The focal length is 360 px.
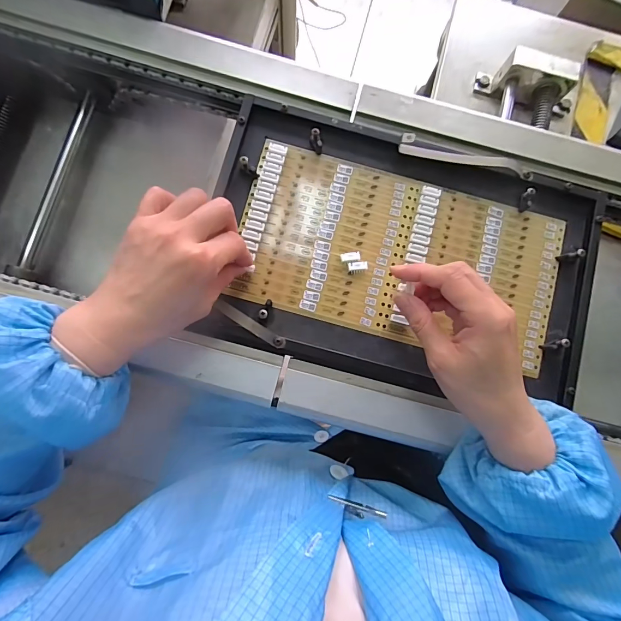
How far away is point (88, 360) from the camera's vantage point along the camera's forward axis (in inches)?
9.36

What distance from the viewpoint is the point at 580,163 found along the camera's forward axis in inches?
14.20

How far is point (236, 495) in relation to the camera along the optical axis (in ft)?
0.963

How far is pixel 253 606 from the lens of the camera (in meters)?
0.188

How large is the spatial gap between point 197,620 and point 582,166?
483mm

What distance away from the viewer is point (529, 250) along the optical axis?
1.161ft

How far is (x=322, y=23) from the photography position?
61.0 cm

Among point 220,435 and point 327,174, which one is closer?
point 327,174

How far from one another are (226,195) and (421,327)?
227 millimetres

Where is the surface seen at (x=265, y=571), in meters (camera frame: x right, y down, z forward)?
(-0.026, 0.149, 0.205)

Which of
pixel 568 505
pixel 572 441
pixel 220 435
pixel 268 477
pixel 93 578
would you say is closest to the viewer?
pixel 93 578

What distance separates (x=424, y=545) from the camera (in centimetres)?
25.5

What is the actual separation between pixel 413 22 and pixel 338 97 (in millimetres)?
1196

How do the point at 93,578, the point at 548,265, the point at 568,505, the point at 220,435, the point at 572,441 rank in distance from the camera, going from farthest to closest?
the point at 220,435 > the point at 548,265 > the point at 572,441 > the point at 568,505 > the point at 93,578

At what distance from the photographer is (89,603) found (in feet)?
0.607

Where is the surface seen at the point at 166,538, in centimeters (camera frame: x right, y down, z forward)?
(-9.8, 15.5, 24.5)

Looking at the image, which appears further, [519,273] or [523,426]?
[519,273]

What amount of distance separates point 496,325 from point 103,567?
27.9 centimetres

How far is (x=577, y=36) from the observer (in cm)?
51.8

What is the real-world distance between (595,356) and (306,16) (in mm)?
700

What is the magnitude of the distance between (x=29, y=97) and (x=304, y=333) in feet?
1.480

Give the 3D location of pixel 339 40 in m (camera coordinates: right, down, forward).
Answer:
(0.098, -0.910, 1.213)

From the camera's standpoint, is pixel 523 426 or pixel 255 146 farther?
pixel 255 146
